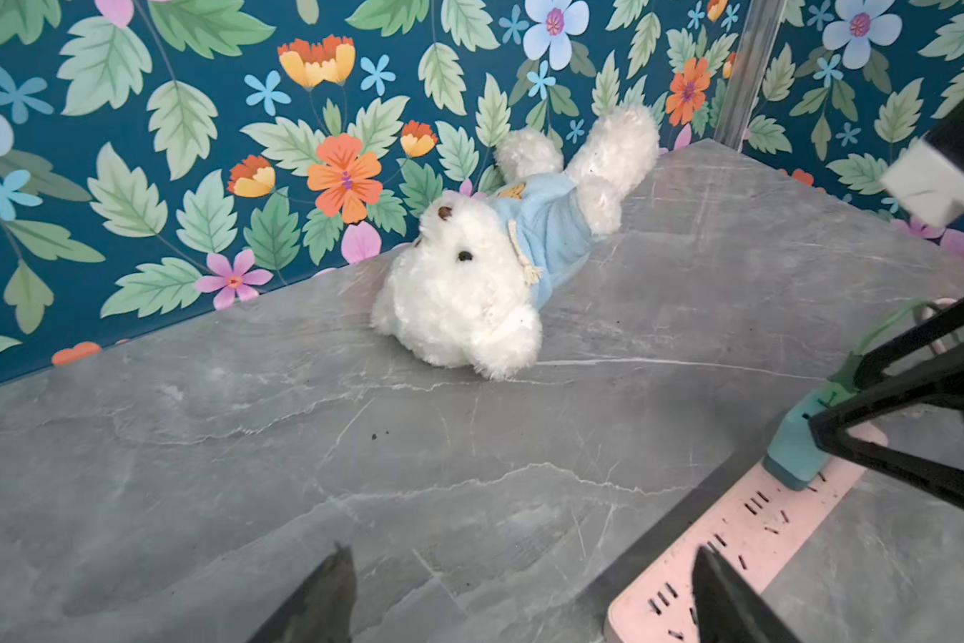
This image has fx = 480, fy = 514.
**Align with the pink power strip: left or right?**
right

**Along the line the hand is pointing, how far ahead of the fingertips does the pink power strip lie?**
13.2 cm

